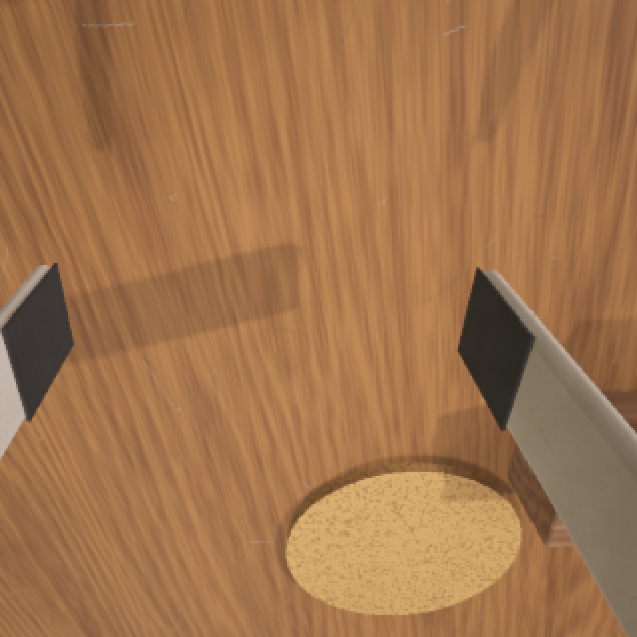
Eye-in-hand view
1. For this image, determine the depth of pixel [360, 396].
18.0 cm
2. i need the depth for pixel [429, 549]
22.6 cm
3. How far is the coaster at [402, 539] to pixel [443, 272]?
12.3 cm
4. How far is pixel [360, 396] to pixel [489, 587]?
13.3 cm
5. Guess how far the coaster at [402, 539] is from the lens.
22.1 cm
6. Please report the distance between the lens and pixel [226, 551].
22.3 cm
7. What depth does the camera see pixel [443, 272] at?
15.5 cm
